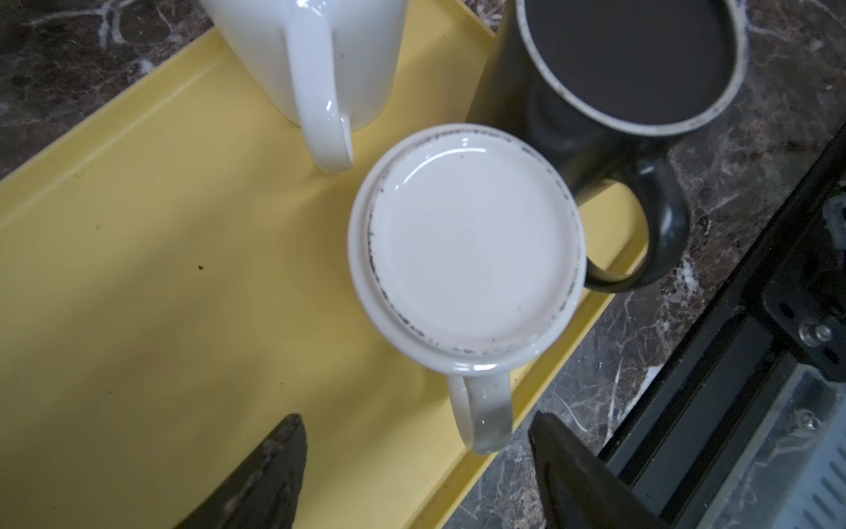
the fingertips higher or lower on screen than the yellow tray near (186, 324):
Lower
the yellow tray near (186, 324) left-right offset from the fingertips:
Left: 12 cm
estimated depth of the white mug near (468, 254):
10 cm
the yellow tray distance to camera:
16 cm
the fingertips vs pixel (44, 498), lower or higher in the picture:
Higher
